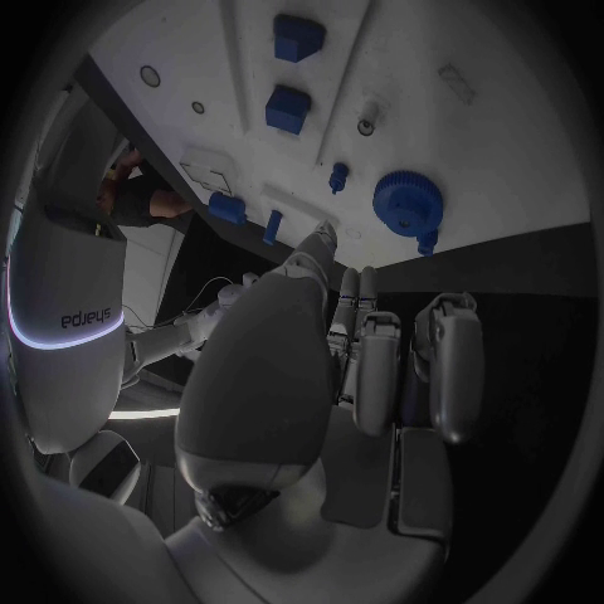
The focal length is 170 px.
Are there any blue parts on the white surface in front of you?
Yes, there are several blue parts on the white surface.
From the camera, how far is the point at pixel (407, 200)? A rough figure will do.
0.10 m
I'd like the distance from the camera to pixel (276, 125). A rough figure will do.
0.07 m
Give me the range from the camera to pixel (179, 146). A rough figure will do.
0.14 m
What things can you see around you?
I can see a white work surface with several blue parts on it, including a round one with a ridged edge, along with grey robotic fingers, a grey robot body marked 'sharpa' and part of a person.
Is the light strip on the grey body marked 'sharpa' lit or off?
The light strip is lit.
